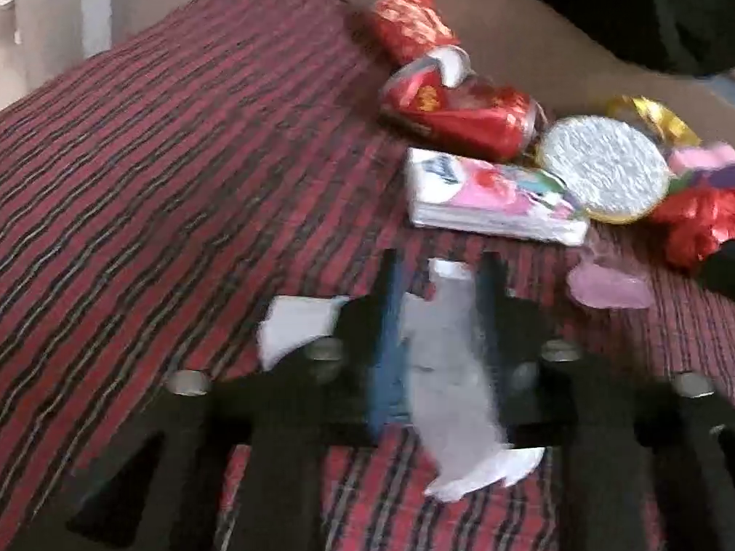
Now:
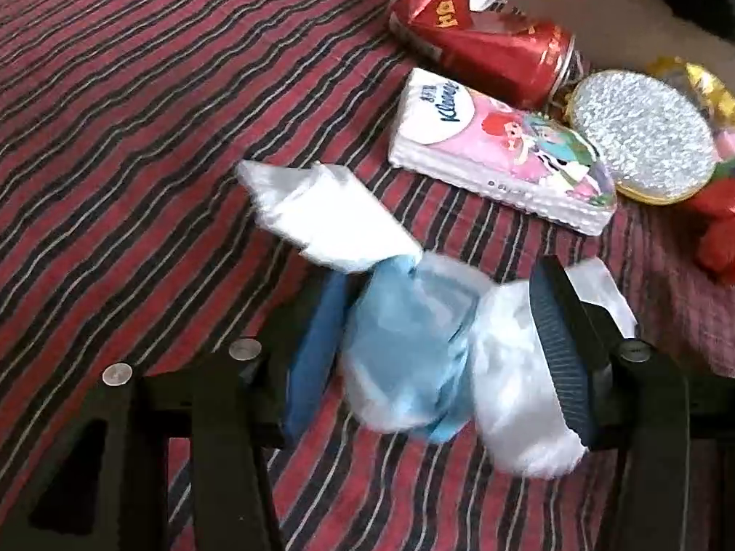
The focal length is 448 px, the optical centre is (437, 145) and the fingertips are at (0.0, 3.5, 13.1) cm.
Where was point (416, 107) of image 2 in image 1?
[426, 178]
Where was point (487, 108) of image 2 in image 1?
[474, 168]
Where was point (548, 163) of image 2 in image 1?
[531, 198]
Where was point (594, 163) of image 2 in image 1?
[565, 191]
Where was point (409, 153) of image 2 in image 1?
[427, 213]
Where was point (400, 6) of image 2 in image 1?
[390, 98]
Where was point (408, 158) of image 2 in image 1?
[427, 217]
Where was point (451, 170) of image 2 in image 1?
[460, 219]
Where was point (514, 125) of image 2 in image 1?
[498, 176]
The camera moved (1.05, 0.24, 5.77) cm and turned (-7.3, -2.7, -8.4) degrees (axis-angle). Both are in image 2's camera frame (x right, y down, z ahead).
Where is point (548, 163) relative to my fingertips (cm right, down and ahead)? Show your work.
In image 1: (531, 198)
Lens distortion: small
Without the rotation = (531, 198) rotated by (7.3, 2.7, 8.4) degrees = (548, 156)
Parallax in y = 156 - 163 = -7 px, too small to triangulate
Estimated depth ≈ 19.7 cm
Right of the camera = (x - centre x) × depth / focal length = (548 - 437) × 19.7 / 448 = 4.9 cm
Down from the camera = (y - centre y) × depth / focal length = (163 - 145) × 19.7 / 448 = 0.8 cm
From the fingertips = (right, down, depth) - fingertips = (4.9, 0.8, 19.7) - (0.0, 3.5, 13.1) = (4.9, -2.7, 6.6) cm
Is that point where the fingertips would close? no
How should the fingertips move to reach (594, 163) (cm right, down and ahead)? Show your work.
In image 1: (565, 191)
Lens distortion: too large to triangulate
Estimated depth ≈ 21.0 cm
Right of the camera ≈ 7.7 cm
Down from the camera ≈ 0.9 cm
From the fingertips = (right, down, depth) - fingertips = (7.7, 0.9, 21.0) - (0.0, 3.5, 13.1) = (7.7, -2.6, 7.9) cm
Is that point where the fingertips would close? no
